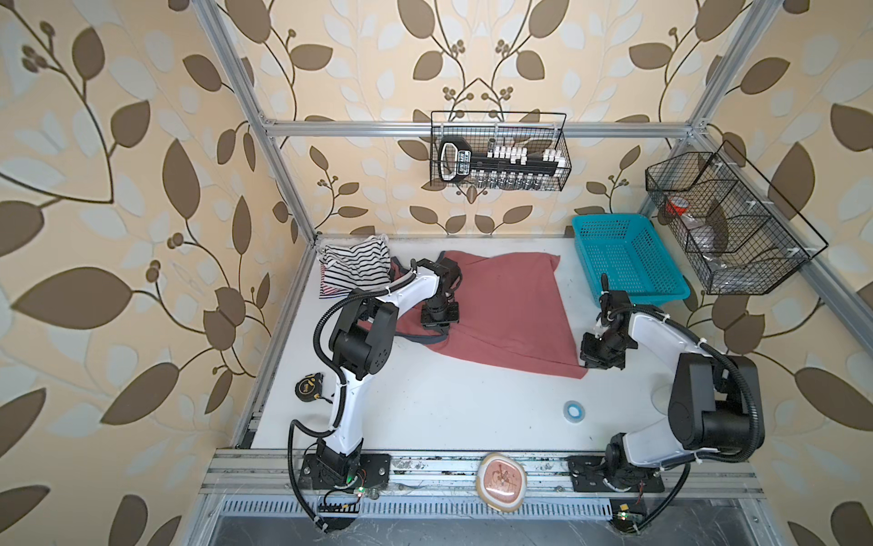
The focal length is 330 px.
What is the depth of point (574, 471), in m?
0.754
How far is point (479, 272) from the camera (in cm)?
112.4
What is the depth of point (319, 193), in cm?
112.1
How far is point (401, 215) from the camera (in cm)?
119.5
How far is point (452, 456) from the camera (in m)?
0.784
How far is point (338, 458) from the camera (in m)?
0.639
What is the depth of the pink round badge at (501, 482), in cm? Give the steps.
Edge pixels: (475, 482), (527, 482)
Real span ~ 11.0 cm
Span in pixels = 527 - 475 = 52 px
Depth = focal length * real span / span in pixels = 330 * 11.0 / 52 = 69.8 cm
